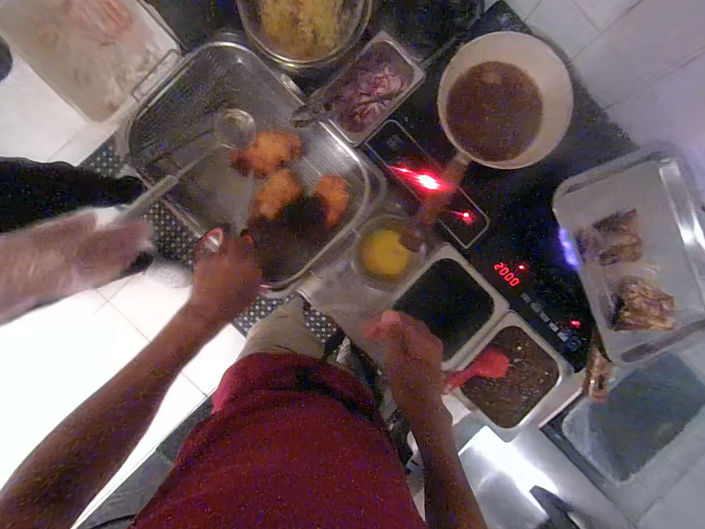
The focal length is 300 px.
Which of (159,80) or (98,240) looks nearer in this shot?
(98,240)

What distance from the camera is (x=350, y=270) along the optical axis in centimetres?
53.5

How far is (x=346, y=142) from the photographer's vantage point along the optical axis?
0.489 metres

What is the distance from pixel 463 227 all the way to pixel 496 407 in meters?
0.314

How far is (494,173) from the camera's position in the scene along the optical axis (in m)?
0.483

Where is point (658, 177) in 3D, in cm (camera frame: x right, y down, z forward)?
(46.8, -13.3, 46.1)

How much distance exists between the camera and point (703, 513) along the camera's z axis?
67.3 cm

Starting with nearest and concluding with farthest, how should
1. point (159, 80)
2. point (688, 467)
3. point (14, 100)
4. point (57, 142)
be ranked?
point (159, 80) < point (688, 467) < point (14, 100) < point (57, 142)

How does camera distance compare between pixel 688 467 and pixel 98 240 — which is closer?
pixel 98 240

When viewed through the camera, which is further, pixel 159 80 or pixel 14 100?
pixel 14 100

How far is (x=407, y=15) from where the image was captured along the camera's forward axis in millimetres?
479

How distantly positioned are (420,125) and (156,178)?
1.438 feet

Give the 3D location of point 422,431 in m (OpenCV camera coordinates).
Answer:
(0.106, 0.252, 0.456)

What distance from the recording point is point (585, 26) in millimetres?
450

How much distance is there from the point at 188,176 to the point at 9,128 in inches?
63.35

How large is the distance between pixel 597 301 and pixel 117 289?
5.377ft

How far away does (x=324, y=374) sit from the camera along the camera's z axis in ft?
1.613

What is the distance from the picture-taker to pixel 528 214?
1.573ft

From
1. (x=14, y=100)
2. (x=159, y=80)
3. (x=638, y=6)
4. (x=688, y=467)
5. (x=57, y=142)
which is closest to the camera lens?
(x=638, y=6)

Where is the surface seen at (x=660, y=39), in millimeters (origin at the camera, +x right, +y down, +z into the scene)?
(400, -293, 392)

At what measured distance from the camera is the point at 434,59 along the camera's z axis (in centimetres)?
51.4

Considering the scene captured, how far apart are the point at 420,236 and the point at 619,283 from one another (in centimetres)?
30.2

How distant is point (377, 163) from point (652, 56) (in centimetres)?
39.7
